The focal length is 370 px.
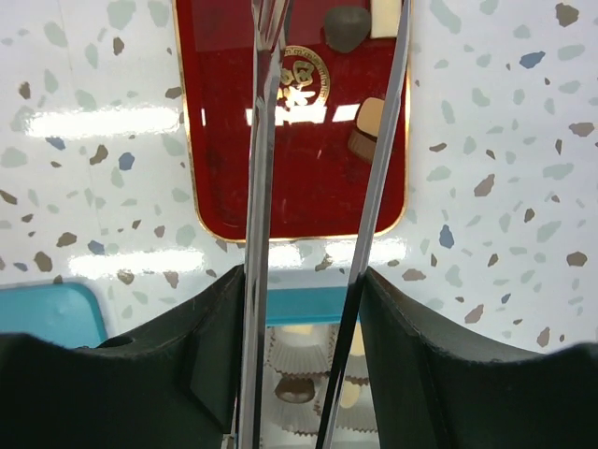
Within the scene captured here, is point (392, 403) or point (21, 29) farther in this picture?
point (21, 29)

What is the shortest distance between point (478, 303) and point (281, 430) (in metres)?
0.23

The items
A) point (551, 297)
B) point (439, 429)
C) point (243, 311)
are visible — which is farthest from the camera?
point (551, 297)

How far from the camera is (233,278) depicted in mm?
124

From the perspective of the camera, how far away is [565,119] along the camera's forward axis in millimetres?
298

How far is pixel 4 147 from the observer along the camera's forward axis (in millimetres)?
293

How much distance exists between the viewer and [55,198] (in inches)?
11.99

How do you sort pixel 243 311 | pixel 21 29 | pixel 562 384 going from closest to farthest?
pixel 562 384 → pixel 243 311 → pixel 21 29

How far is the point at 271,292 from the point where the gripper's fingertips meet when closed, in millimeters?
181

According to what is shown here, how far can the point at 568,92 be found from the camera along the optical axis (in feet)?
0.96

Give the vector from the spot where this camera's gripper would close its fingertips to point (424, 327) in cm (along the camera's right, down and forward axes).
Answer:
(2.8, 0.4, -6.6)

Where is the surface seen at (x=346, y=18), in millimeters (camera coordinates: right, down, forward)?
(28, -150, 258)

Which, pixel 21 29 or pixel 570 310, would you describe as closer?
pixel 21 29

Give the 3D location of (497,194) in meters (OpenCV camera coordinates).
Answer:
(0.163, -0.031, 0.312)

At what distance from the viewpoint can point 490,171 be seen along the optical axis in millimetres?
307

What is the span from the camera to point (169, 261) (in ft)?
1.05

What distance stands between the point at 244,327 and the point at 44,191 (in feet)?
0.90

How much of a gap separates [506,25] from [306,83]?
16.1 cm

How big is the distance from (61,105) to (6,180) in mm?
80

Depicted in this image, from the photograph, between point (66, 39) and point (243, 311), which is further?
point (66, 39)

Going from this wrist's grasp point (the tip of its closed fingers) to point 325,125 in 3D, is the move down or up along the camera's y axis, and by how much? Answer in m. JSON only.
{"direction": "up", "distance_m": 0.101}

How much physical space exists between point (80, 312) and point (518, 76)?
42.1 cm

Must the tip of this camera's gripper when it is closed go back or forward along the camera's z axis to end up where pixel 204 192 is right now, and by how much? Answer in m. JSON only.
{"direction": "forward", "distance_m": 0.145}

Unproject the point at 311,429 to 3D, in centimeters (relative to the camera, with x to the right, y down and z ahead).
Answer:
(0.5, 18.4, 33.7)

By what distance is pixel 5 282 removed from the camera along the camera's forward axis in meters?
0.32

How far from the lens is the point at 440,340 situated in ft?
0.24

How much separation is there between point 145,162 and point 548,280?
0.37 meters
